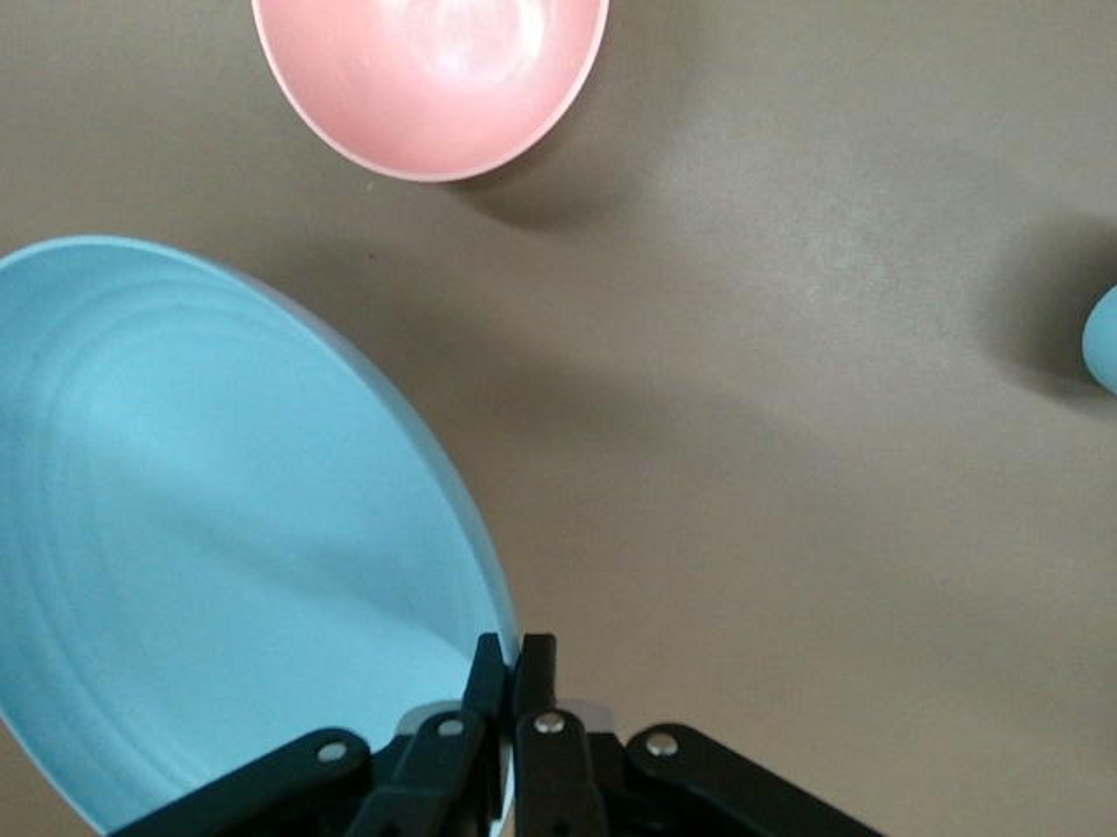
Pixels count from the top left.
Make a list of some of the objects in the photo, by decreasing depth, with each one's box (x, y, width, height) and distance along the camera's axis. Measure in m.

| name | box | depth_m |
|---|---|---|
| pink bowl | [253, 0, 354, 181] | 0.288 |
| blue round object | [0, 237, 517, 595] | 0.200 |

